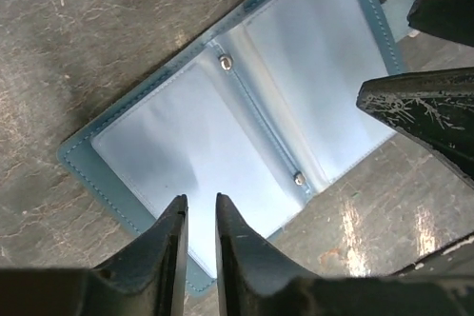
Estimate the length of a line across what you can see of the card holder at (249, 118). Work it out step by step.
Real span ≈ 16.2 cm
Opposite edges: (124, 225), (384, 19)
Span in the image = √((384 − 124)² + (225 − 19)²) = 332 px
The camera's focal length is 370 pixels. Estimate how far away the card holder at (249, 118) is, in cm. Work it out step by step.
Distance from the camera = focal length × real span ÷ span in the image = 370 × 16.2 ÷ 332 = 18.1 cm
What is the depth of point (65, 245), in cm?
16.8
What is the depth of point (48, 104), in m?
0.15
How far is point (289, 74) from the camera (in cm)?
17.2
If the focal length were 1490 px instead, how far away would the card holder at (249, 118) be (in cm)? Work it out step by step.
Distance from the camera = focal length × real span ÷ span in the image = 1490 × 16.2 ÷ 332 = 72.7 cm
